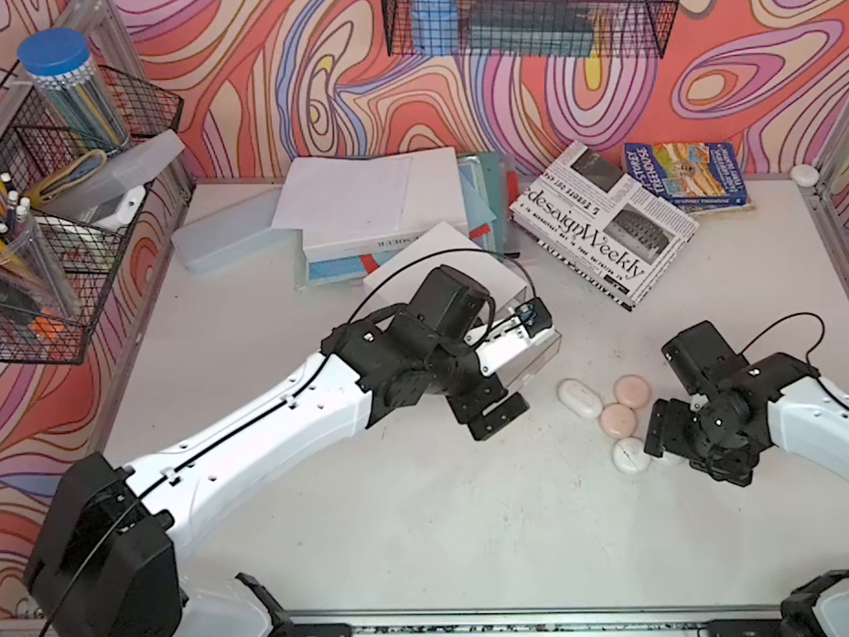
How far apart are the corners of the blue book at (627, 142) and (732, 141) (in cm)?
18.9
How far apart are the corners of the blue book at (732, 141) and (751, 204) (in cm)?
13.7
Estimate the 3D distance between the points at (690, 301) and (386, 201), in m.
0.52
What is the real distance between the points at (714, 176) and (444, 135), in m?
0.48
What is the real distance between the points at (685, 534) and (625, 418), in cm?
15.9
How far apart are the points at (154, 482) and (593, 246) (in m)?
0.75
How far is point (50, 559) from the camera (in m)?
0.44
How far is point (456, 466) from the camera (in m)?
0.91
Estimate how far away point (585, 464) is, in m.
0.90
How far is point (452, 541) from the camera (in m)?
0.84
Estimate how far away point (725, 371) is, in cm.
69.6
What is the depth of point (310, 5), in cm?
101.1
